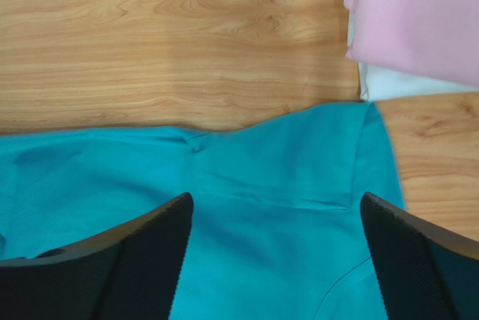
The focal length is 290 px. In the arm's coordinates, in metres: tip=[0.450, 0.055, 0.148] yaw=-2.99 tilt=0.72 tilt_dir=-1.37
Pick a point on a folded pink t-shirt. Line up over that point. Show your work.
Folded pink t-shirt: at (469, 40)
Where the gripper would land: (286, 157)
Error right in the image ≈ 0.123 m
Error up in the image ≈ 0.086 m
Image right, in the arm's axes = (cos(yaw), sin(yaw)) = (cos(-2.99), sin(-2.99)) = (-0.989, -0.151)
Image up, in the arm's axes = (-sin(yaw), cos(yaw)) = (0.151, -0.989)
Move = error right × image right + error up × image up = 0.123 × (-0.989, -0.151) + 0.086 × (0.151, -0.989) = (-0.109, -0.104) m
Goal = tip + move = (0.450, 0.055) + (-0.109, -0.104) = (0.341, -0.049) m
Distance to move = √((-0.109)² + (-0.104)²) = 0.151 m
Lined up already (within 0.02 m)? 0.151 ≥ 0.02, so no
